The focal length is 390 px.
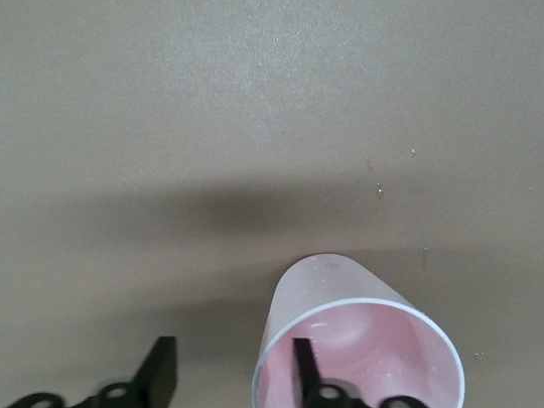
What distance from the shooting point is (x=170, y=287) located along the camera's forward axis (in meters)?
0.21

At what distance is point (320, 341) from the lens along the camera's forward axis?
21.8 cm

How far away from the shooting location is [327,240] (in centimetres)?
21.1

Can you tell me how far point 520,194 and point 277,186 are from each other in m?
0.13

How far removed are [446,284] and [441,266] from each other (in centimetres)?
1.1

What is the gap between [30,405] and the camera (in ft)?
0.34

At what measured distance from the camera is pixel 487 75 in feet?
0.65

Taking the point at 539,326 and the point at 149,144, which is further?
the point at 539,326

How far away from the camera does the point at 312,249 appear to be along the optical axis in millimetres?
212

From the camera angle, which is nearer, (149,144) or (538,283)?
(149,144)

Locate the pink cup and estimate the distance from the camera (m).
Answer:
(355,360), 0.206 m

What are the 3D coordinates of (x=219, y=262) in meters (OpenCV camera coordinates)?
(-0.029, 0.032, 0.211)

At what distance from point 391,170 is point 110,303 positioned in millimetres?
169

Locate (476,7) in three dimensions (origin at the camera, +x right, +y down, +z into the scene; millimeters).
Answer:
(97, -94, 191)

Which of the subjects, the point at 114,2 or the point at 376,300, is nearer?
the point at 376,300

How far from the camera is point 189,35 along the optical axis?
7.42 inches

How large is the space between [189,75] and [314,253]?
4.42 inches

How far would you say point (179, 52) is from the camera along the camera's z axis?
190mm
